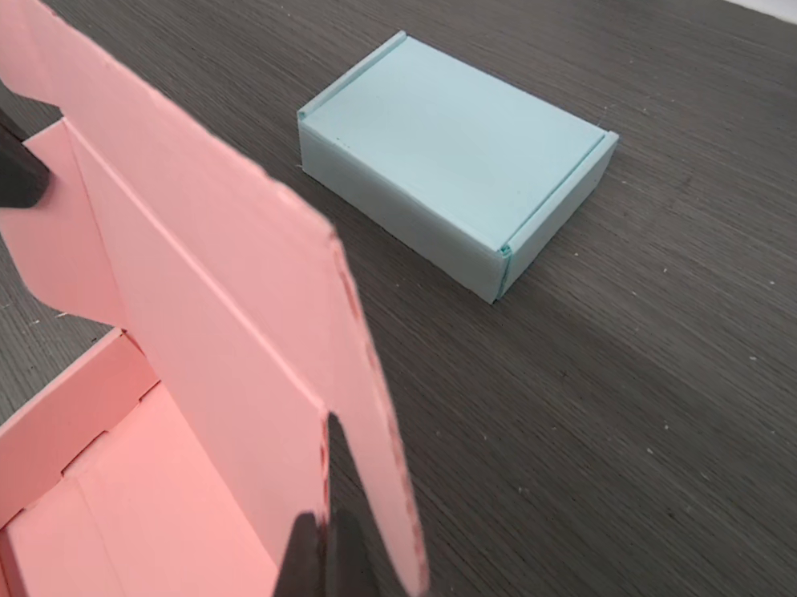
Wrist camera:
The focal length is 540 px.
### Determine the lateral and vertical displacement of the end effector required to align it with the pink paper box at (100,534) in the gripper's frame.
left by 9.6 cm, down by 12.9 cm

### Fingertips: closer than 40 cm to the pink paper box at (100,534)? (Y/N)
Y

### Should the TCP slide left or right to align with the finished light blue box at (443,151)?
right

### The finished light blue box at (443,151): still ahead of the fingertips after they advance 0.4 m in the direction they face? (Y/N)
N

